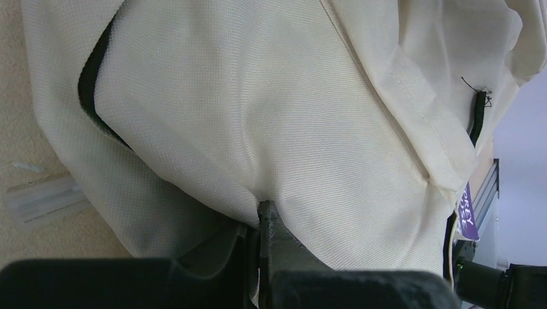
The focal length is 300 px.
(1) Find the depth of the point at <14, 106>.
[A] 5.5 centimetres
[B] 7.8 centimetres
[C] 10.9 centimetres
[D] 3.9 centimetres
Solution: [C]
(2) Which is further off, the point at <468, 241> or the point at <531, 240>?
[A] the point at <531, 240>
[B] the point at <468, 241>
Solution: [A]
(3) What's the distance to the point at <105, 254> from the camera position?
[A] 13.3 centimetres
[B] 6.3 centimetres
[C] 28.2 centimetres
Solution: [A]
(4) Please report the distance between the lens and the point at <142, 56>.
[A] 12.0 centimetres
[B] 6.2 centimetres
Solution: [A]
